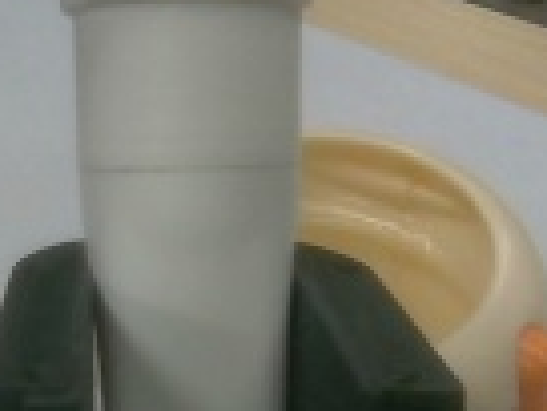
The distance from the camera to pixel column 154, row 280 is 7.8cm.
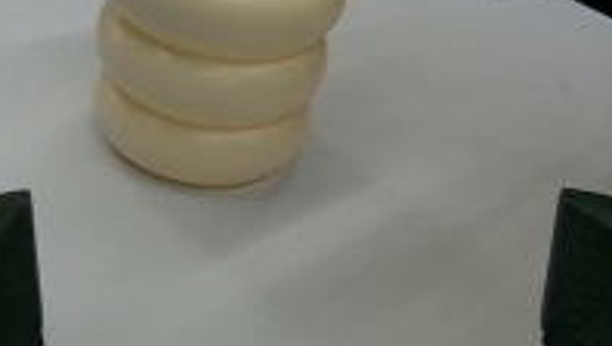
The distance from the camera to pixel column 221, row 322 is 24.9cm.
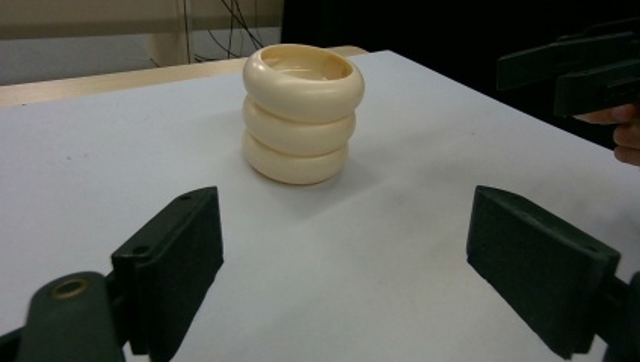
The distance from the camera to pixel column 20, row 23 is 122.7cm.
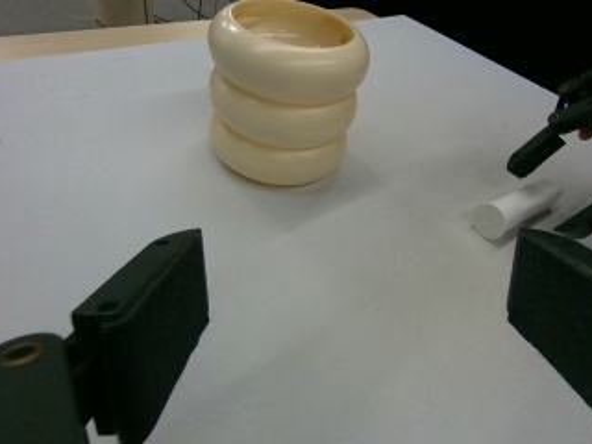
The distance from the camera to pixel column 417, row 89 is 45.9cm.
